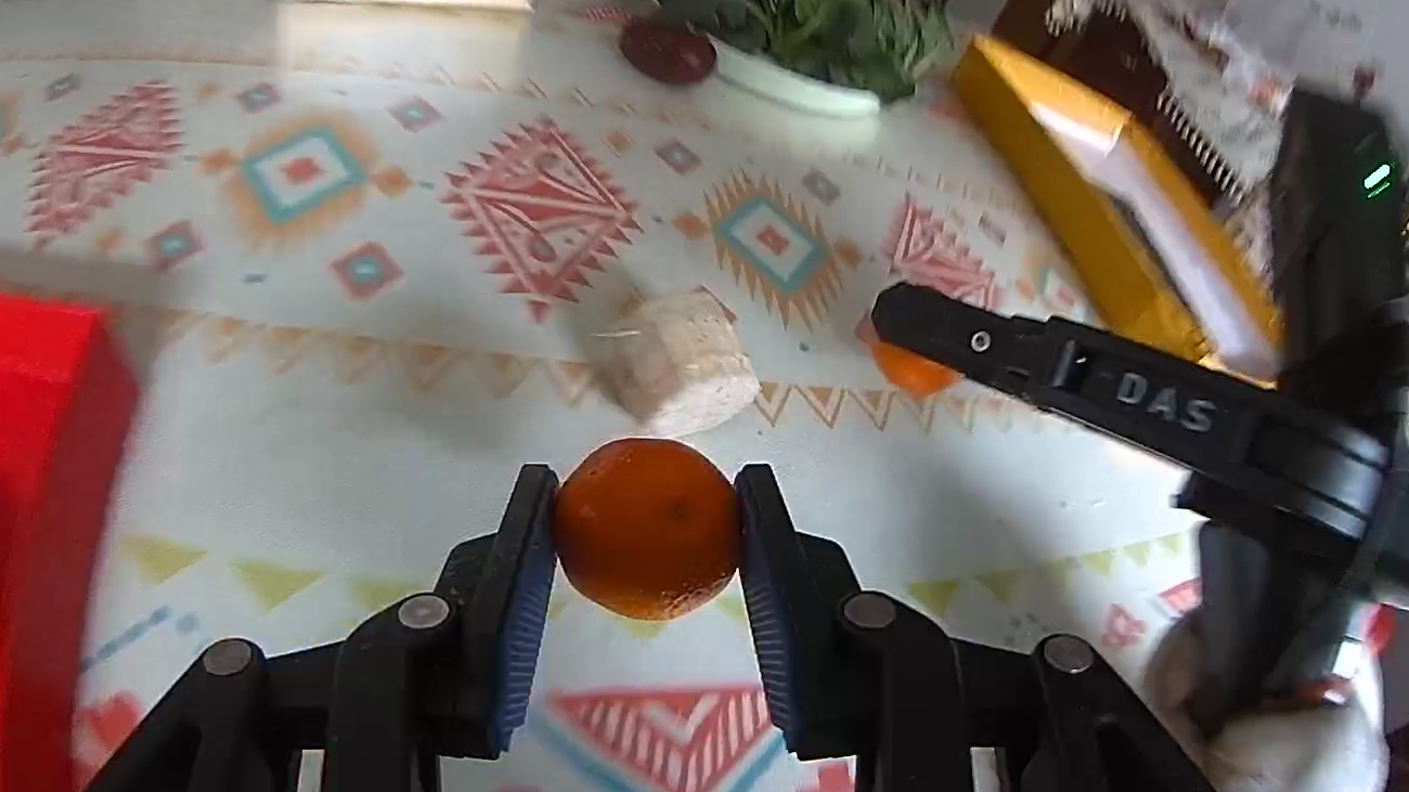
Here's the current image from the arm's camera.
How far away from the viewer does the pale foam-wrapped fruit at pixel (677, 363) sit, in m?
0.173 meters

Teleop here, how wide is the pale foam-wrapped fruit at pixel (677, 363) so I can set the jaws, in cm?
4.0 centimeters

